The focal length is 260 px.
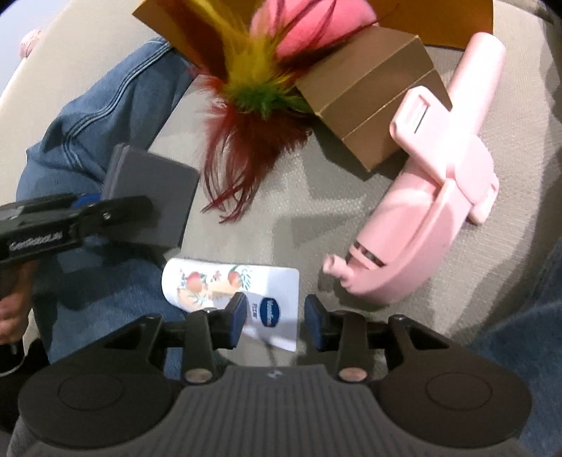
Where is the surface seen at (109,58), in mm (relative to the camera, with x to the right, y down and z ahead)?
(-261, -279, 281)

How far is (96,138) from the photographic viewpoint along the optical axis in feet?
0.748

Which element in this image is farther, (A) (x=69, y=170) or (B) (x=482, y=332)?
(A) (x=69, y=170)

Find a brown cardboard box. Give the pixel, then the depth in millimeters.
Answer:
(368,95), 86 millimeters

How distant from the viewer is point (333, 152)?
149 mm

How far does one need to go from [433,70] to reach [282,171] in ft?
0.369

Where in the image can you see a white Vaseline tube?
[232,288]

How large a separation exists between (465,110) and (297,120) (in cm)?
10.2

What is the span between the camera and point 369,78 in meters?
0.081

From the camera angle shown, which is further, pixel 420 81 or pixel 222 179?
pixel 222 179

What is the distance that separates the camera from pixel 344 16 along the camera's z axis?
0.092 metres

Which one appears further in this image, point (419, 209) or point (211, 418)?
point (419, 209)

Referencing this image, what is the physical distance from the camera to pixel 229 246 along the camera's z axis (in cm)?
19.0

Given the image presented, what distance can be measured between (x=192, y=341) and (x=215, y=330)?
15mm

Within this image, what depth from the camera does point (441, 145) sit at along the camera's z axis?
8.5cm

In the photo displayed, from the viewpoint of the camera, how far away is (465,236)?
0.105m

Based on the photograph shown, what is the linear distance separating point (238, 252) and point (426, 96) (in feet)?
0.490

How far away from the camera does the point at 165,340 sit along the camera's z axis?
0.262 ft

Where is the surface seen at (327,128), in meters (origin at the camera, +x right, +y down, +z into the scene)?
(0.032, -0.067, 0.155)
